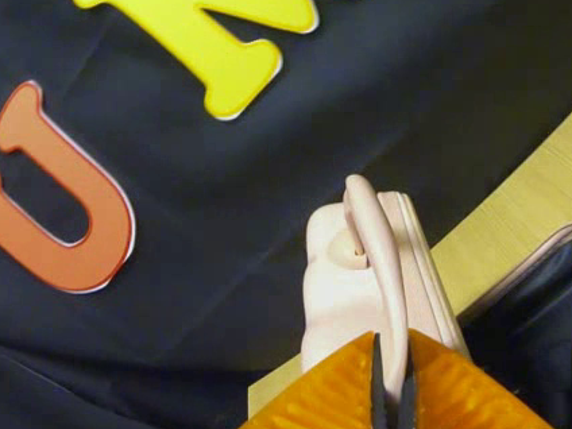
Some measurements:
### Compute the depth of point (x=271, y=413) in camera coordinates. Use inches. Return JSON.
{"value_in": 3.7}

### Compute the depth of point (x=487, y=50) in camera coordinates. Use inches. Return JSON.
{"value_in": 16.5}

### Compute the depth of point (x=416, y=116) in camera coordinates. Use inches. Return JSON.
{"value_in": 18.3}

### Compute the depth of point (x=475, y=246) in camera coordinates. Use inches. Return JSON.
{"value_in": 19.8}

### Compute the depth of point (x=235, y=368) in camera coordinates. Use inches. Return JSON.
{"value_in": 27.6}

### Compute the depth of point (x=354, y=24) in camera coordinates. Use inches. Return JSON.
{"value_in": 16.3}

